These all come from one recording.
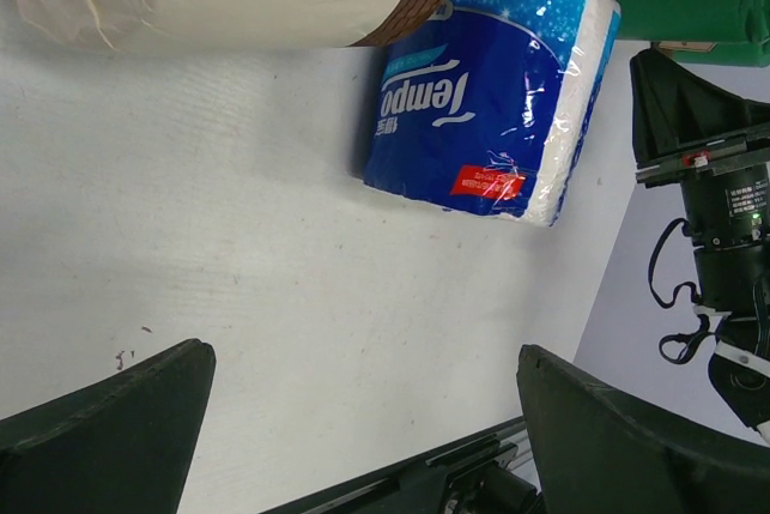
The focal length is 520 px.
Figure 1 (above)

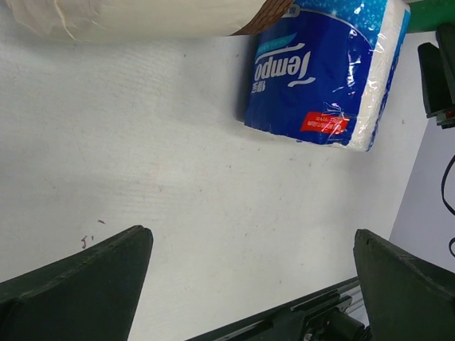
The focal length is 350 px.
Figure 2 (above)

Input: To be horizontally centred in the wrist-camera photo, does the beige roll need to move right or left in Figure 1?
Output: right
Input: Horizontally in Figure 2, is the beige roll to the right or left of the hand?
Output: left
